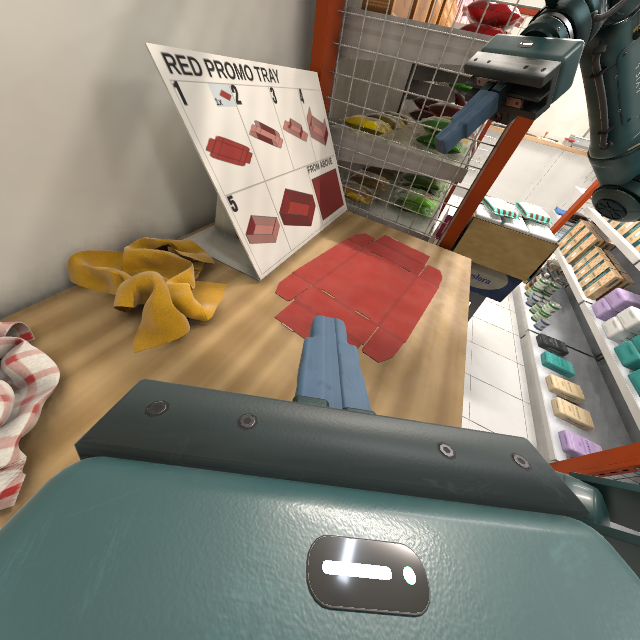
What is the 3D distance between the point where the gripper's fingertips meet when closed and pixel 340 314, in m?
0.255

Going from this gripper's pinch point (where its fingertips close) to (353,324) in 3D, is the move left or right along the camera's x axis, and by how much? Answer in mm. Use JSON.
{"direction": "right", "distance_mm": 52}

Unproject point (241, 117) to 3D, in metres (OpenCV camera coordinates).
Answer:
(-0.124, -0.321, 0.372)

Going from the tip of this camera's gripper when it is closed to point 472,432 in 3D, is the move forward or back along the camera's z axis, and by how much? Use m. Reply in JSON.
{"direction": "back", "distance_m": 0.085}

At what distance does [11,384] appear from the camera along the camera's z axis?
24.7 cm

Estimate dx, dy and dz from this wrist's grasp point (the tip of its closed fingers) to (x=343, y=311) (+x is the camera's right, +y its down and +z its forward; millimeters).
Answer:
(37, -22, 258)

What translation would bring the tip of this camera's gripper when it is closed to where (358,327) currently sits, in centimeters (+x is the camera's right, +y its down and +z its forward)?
(6.0, 0.6, 23.9)

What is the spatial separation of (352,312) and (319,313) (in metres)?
0.060

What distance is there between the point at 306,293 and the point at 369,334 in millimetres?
134

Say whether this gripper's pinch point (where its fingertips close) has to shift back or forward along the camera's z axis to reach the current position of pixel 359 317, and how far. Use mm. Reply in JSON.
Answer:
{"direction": "forward", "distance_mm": 255}

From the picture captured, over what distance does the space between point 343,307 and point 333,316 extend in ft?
0.103

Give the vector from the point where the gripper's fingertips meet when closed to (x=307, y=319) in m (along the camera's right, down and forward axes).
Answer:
(-0.024, -0.008, 0.231)

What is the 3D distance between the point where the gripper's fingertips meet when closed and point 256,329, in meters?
0.226

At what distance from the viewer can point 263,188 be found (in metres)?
0.418

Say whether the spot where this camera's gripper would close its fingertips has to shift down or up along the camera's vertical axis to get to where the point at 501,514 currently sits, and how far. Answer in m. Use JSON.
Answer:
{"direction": "down", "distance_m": 0.033}

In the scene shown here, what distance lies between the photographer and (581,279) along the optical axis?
1.548 metres

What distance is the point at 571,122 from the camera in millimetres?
3235

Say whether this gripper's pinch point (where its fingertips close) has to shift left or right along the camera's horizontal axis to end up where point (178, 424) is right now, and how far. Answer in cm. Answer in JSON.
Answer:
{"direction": "left", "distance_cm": 3.5}

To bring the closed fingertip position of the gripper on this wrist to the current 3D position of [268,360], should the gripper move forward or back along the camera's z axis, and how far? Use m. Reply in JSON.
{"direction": "forward", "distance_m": 0.171}

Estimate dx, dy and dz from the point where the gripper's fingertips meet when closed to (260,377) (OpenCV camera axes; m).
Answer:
(-0.081, 0.068, 0.153)
